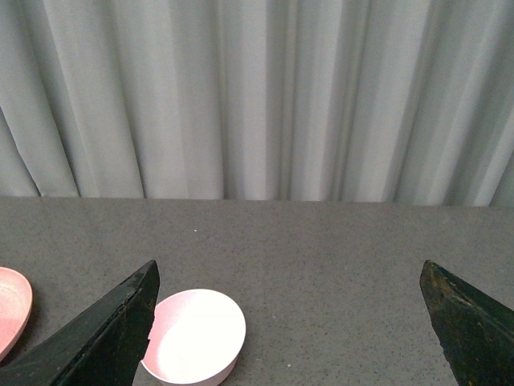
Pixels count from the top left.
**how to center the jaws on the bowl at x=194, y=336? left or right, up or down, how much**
left: 91 mm, then down: 297 mm

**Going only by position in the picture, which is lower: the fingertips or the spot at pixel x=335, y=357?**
the spot at pixel x=335, y=357

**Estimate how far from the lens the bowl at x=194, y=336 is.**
416 mm

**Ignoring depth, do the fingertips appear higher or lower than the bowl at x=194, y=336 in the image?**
higher

